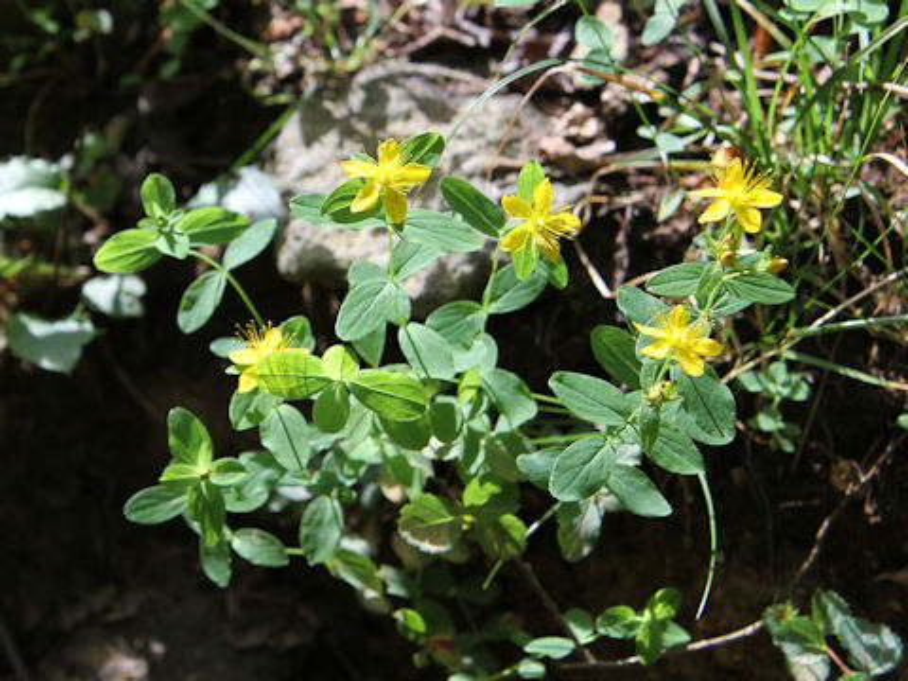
Prompt: Determine the physical width of the yellow flower at column 386, row 180.
Response: 18 millimetres

Prompt: Determine the physical width of the gray rock.
Response: 70 millimetres

Prompt: Determine the physical width of the green leaf at column 50, row 339.
Response: 15 millimetres

Prompt: How big is the green leaf at column 50, row 339 along its longest side?
Response: 25 millimetres

Prompt: How far off is the green leaf at column 50, row 339 from whoever took this picture?
Response: 392 millimetres

